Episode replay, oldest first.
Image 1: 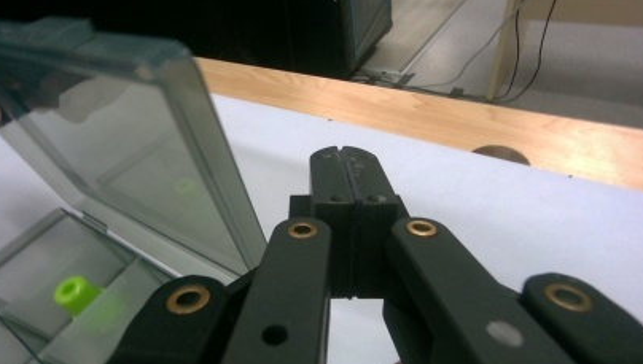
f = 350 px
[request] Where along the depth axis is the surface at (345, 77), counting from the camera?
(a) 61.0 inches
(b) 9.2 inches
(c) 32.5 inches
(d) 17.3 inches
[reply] (a)
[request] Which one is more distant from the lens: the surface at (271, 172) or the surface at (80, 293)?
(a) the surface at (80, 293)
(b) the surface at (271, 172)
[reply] (b)
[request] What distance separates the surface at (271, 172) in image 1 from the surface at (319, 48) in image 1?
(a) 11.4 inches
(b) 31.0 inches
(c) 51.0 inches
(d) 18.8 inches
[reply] (c)
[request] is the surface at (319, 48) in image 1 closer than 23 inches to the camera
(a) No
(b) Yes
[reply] (a)
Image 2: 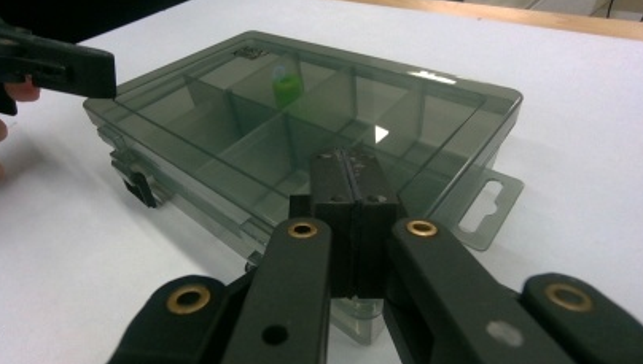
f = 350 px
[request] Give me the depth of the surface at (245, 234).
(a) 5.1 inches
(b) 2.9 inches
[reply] (a)
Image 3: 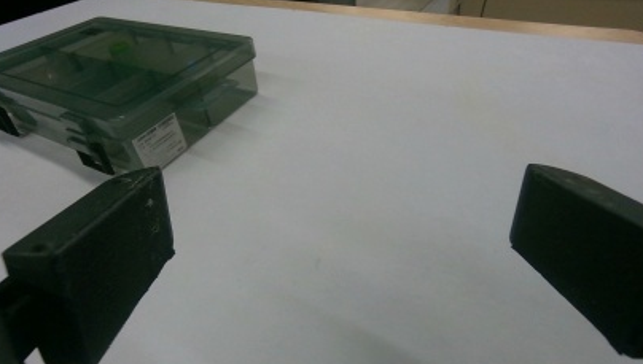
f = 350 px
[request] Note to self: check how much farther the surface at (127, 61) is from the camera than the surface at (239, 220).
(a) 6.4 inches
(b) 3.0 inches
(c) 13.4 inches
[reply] (b)
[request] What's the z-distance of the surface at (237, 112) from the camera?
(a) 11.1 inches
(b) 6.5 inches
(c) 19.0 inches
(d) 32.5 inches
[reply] (a)
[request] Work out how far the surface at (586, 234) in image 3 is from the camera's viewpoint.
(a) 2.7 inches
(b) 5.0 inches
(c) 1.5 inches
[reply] (a)
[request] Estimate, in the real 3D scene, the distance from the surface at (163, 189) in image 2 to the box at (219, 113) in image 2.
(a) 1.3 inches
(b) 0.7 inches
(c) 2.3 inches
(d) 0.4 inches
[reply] (c)
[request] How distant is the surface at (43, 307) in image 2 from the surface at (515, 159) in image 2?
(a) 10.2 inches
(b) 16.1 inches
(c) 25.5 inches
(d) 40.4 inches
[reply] (a)
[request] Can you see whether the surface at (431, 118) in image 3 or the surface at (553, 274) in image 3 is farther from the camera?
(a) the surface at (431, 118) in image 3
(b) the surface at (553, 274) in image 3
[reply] (a)
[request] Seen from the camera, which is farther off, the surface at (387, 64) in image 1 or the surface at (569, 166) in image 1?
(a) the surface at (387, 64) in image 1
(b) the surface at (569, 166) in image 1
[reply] (a)
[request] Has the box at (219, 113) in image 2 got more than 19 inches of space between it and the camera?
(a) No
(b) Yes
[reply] (a)
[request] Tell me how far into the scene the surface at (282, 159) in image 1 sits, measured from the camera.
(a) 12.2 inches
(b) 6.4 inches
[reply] (a)
